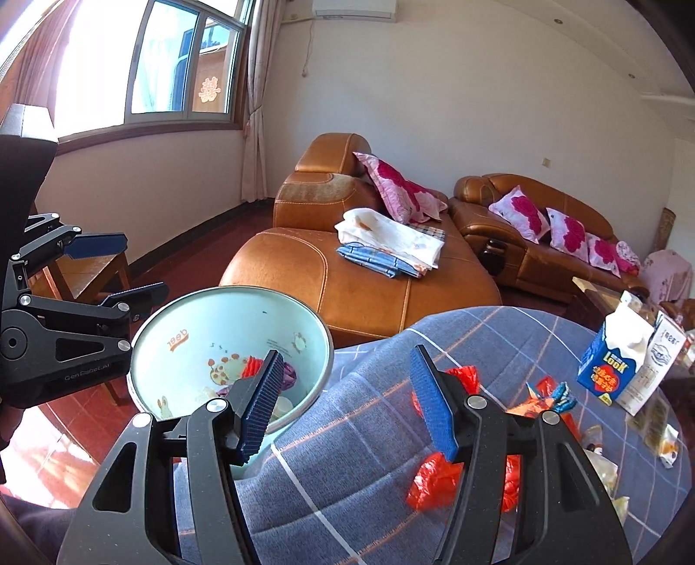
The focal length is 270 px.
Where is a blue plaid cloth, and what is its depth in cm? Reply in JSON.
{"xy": [370, 257], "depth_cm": 88.4}
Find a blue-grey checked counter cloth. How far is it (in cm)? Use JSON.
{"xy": [324, 497], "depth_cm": 12.4}
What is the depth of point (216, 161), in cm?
186.9
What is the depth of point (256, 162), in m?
2.293
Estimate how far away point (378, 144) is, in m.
2.262
